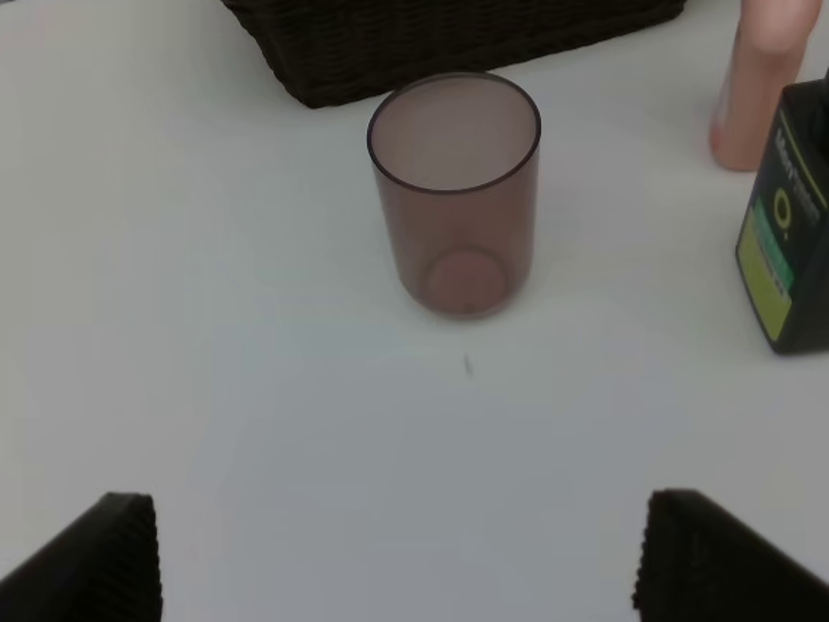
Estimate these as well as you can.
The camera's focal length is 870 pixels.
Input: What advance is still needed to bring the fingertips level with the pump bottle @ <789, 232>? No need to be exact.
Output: ~8 inches.
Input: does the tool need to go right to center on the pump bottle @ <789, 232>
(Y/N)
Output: Y.
